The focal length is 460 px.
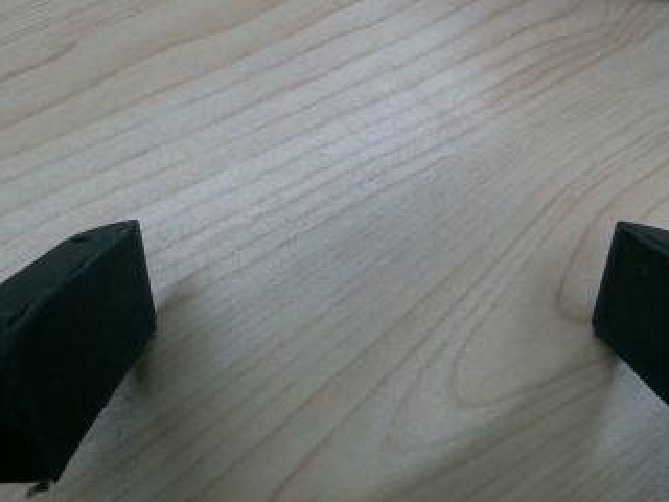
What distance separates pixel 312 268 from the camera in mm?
100

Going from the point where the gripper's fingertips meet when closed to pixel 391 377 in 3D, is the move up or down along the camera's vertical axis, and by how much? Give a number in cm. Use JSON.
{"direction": "down", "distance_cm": 2.4}

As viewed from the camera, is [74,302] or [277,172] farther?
[277,172]

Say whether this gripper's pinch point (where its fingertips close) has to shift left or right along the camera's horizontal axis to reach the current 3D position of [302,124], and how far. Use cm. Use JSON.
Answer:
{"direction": "left", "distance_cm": 2.0}

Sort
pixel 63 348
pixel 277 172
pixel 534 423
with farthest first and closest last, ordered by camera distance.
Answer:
pixel 277 172, pixel 534 423, pixel 63 348

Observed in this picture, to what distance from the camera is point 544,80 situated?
12.0 centimetres

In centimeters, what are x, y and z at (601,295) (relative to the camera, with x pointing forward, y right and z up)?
(8.8, 5.2, -0.9)

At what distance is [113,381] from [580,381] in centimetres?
8.7

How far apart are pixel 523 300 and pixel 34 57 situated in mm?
139

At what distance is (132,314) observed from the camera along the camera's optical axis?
78mm

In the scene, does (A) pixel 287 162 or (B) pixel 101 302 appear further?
(A) pixel 287 162

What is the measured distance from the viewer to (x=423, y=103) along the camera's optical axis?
11.7cm

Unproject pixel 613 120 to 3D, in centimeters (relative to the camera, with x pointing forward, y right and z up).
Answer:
(11.6, 7.2, 3.4)

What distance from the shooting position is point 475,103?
4.62 inches

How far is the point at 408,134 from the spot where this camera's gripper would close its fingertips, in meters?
0.032

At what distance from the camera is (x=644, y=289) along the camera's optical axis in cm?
7.4

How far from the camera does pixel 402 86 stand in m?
0.119

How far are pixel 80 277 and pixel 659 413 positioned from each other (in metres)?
0.108

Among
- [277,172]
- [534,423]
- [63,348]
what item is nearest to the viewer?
[63,348]

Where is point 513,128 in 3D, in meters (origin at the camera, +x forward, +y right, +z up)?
(0.114, 0.046, 0.031)

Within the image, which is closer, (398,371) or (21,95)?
(398,371)

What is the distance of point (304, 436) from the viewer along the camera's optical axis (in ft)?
0.287

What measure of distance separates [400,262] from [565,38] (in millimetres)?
84

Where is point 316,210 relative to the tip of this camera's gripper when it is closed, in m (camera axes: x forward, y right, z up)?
(-0.006, -0.016, 0.011)

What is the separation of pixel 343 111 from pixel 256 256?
44 mm

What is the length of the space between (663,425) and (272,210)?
0.093 m

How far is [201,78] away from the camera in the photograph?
0.120m
